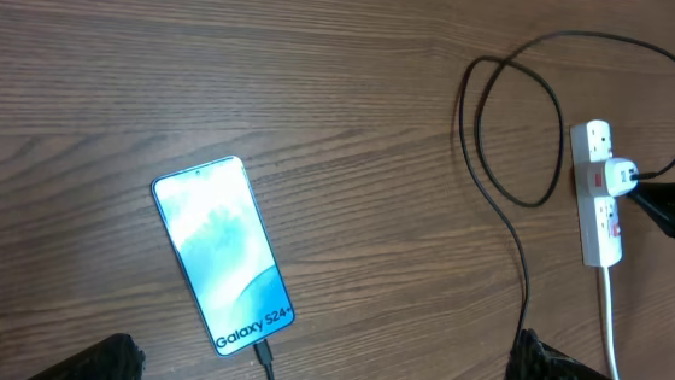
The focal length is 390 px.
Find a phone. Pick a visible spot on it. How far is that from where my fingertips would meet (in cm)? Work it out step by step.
Where the fingertips would meet: pixel (326, 356), depth: about 9.5 cm
Phone: pixel (204, 194), depth: about 32.1 cm
Ahead = object depth - fingertip depth = 32.1 - 9.5 = 22.6 cm
Right of the fingertips: about -10.2 cm
Down from the fingertips: about -5.3 cm
Distance = sqrt(ahead^2 + right^2 + down^2) = sqrt(22.6^2 + (-10.2)^2 + (-5.3)^2) = 25.4 cm
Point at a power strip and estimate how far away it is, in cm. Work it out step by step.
Position in the image: (590, 134)
Edge pixels: (589, 122), (603, 265)
Size in pixels = sqrt((603 - 589)^2 + (265 - 122)^2) = 144 px
Actual size: about 20.2 cm
Depth = focal length * actual size / size in pixels = 390 * 20.2 / 144 = 54.7 cm
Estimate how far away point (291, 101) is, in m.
0.366
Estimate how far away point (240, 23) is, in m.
0.345
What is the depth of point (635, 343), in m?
0.632
